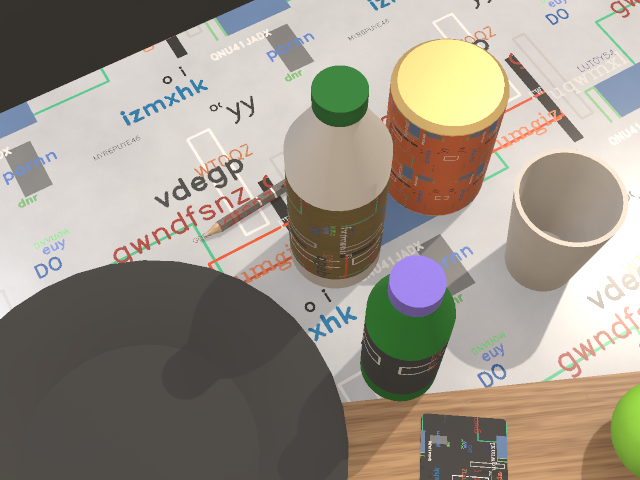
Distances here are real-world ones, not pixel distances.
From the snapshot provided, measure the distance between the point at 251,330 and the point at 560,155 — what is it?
225 millimetres

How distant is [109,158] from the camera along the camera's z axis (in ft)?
2.165

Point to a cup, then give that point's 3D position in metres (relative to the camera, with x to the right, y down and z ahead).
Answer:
(564, 212), at (0.164, -0.018, 0.604)

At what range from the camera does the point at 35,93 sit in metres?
0.821

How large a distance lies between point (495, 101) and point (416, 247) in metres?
0.125

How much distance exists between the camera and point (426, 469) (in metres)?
0.555

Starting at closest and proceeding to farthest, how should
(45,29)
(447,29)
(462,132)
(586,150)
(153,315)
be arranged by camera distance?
(462,132) < (153,315) < (586,150) < (447,29) < (45,29)

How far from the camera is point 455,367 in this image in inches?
23.10

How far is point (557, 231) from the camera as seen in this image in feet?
2.040

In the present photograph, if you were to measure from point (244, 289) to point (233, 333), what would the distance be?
0.098 feet

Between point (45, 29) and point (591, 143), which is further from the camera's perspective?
point (45, 29)

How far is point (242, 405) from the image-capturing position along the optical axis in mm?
571

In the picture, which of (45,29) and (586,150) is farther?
(45,29)

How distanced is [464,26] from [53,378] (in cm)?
41.0

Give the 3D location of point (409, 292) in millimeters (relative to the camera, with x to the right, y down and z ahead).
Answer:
(47, 27, 467)

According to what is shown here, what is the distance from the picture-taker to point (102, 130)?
0.671 m

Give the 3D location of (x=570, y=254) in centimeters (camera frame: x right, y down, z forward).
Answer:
(15.0, 0.9, 54.0)

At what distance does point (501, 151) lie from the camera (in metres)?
0.662
